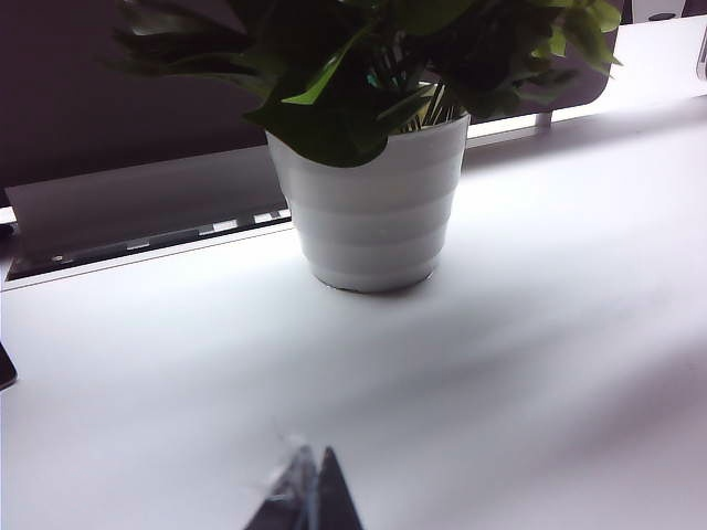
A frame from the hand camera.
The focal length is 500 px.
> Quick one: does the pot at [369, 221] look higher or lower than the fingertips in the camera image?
The pot at [369, 221] is higher in the camera image.
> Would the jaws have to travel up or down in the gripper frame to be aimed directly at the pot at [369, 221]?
You'd move down.
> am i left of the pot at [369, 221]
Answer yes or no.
Yes.
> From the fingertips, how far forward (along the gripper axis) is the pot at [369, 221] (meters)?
The pot at [369, 221] is 0.254 m ahead.
